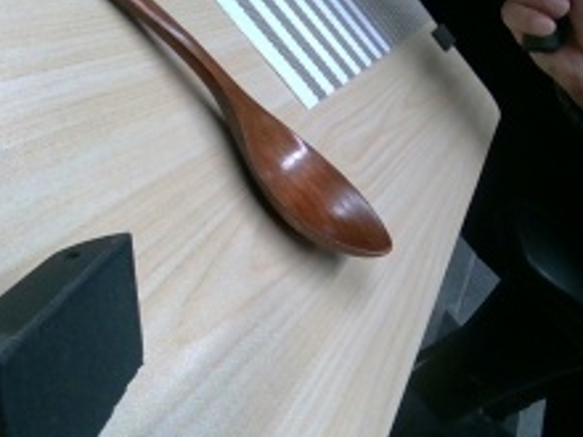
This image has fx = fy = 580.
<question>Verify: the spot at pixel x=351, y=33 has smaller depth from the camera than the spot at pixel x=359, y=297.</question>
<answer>no</answer>
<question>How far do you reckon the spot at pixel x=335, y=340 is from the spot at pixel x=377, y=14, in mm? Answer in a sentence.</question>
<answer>The distance separating the spot at pixel x=335, y=340 and the spot at pixel x=377, y=14 is roughly 278 millimetres.</answer>
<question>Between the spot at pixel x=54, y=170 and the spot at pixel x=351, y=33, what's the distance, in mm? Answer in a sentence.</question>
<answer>The spot at pixel x=351, y=33 lies at a distance from the spot at pixel x=54, y=170 of about 235 millimetres.</answer>
